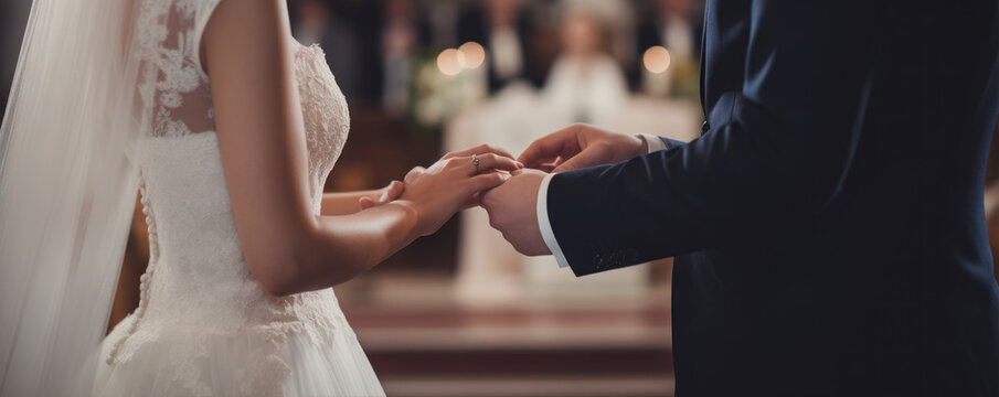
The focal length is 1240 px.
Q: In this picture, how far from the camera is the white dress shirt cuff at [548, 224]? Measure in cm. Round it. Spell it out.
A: one hundred forty-five centimetres
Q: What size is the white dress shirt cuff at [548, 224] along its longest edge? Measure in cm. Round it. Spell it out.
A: ten centimetres
